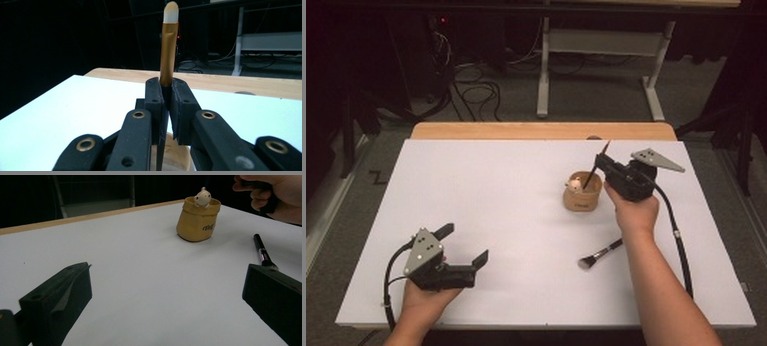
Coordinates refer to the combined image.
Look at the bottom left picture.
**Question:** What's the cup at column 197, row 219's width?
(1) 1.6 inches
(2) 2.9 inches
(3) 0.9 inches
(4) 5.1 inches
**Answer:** 2

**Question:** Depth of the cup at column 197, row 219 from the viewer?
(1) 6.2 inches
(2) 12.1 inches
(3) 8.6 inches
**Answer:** 2

